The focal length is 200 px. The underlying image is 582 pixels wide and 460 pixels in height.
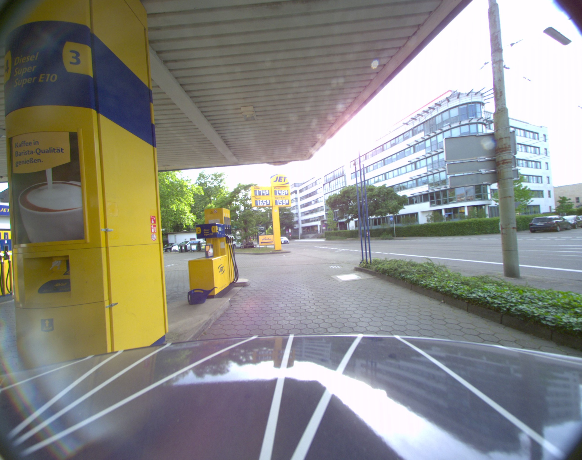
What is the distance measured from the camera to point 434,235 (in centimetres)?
2723

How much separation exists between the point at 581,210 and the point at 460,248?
38955mm

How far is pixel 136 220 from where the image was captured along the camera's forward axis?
7.96ft

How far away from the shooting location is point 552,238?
16.4 m

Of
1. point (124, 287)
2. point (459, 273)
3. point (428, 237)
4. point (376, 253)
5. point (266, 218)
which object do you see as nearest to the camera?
point (124, 287)

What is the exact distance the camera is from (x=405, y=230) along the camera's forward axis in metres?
31.1

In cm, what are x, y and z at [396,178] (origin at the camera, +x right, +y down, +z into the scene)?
(2101, -1093, 4123)

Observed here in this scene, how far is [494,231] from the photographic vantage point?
23430 mm

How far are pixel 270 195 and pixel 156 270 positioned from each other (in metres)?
18.5

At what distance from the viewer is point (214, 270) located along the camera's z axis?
15.8 ft

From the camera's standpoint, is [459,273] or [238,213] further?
[238,213]

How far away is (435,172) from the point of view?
34.2 meters

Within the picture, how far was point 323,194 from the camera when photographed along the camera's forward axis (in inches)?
2638

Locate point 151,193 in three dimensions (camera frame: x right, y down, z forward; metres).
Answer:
(-1.85, -0.51, 2.70)

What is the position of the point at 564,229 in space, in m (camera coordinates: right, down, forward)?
(29.02, -0.31, 21.75)

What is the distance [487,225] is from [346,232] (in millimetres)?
23563

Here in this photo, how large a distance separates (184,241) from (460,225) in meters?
41.2

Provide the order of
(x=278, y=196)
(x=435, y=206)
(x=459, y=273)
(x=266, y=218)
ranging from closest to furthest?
(x=459, y=273) → (x=278, y=196) → (x=435, y=206) → (x=266, y=218)

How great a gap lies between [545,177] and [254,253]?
6548cm

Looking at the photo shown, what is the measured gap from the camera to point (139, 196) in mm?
2495

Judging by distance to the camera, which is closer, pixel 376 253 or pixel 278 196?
pixel 376 253

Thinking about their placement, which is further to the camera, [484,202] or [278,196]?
[484,202]

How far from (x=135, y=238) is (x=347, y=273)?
297 inches
